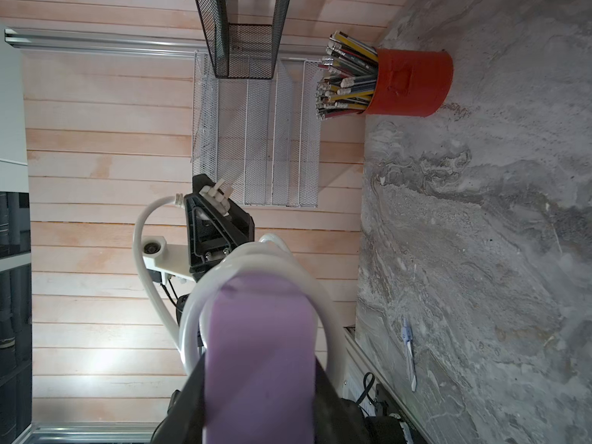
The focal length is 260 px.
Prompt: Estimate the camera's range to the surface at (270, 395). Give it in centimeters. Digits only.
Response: 7.8

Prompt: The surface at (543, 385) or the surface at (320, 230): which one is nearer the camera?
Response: surface at (543, 385)

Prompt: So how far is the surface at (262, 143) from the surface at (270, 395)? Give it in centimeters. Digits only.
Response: 60.3

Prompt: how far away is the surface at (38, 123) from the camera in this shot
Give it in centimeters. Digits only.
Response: 60.4

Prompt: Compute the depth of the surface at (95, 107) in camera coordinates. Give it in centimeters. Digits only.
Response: 62.4

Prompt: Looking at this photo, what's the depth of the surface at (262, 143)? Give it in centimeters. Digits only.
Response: 62.9

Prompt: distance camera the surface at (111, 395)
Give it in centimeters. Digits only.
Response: 69.1

